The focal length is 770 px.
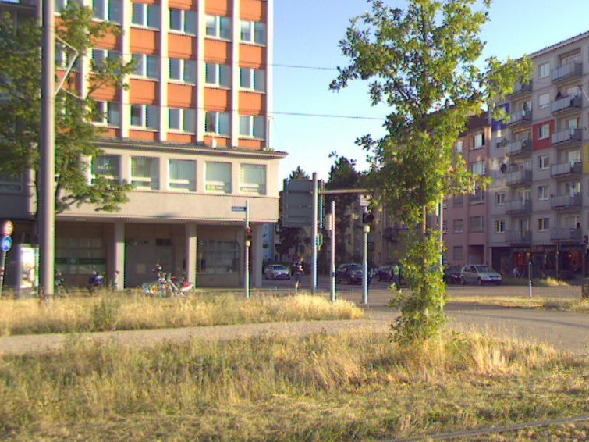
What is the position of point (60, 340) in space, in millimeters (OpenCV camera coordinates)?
(-3362, 1700, 12273)

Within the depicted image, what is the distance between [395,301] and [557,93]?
201 feet

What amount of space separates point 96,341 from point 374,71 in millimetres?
5811

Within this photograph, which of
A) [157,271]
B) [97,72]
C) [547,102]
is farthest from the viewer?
[547,102]

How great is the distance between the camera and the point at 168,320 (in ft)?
54.7

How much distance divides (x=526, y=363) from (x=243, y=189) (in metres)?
39.2

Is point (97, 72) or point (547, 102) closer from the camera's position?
point (97, 72)

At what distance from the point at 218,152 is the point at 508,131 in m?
37.7

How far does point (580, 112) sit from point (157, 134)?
121ft

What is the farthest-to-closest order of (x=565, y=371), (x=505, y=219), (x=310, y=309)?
(x=505, y=219)
(x=310, y=309)
(x=565, y=371)

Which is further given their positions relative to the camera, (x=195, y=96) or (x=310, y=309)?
(x=195, y=96)

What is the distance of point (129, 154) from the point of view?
46903 millimetres

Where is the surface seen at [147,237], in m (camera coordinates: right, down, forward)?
(-9.26, 1.07, 53.15)

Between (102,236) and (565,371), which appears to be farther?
(102,236)

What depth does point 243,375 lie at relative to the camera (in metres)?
9.52

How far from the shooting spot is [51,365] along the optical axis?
35.6ft

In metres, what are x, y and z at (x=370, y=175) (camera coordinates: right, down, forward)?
(1.02, -0.59, 10.33)

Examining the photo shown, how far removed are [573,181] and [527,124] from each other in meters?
8.66

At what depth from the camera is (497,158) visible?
3022 inches

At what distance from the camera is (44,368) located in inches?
421

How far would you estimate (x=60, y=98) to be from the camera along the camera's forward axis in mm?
45946

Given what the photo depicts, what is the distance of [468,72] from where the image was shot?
10.0 meters

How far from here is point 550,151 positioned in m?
68.3
